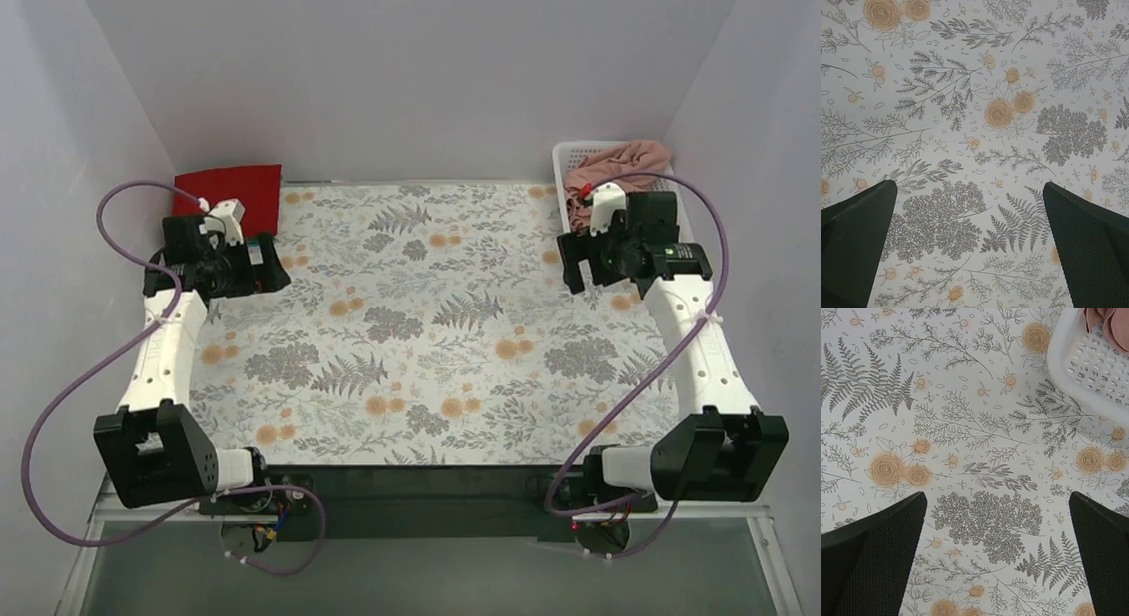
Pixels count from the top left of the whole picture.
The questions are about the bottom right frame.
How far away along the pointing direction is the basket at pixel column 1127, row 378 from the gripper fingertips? 234 mm.
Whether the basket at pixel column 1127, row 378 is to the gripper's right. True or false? True.
